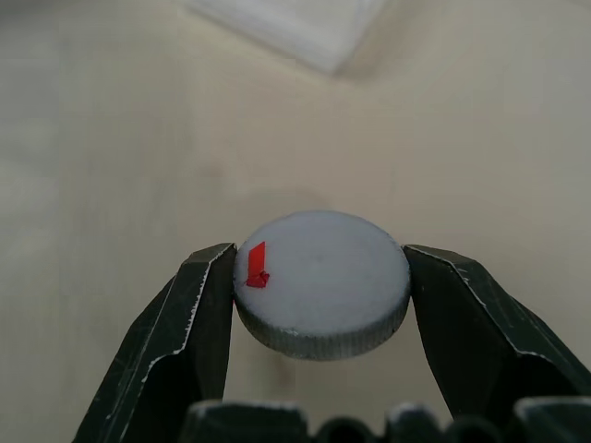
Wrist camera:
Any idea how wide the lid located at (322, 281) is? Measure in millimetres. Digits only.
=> 42
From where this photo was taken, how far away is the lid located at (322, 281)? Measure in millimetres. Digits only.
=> 84
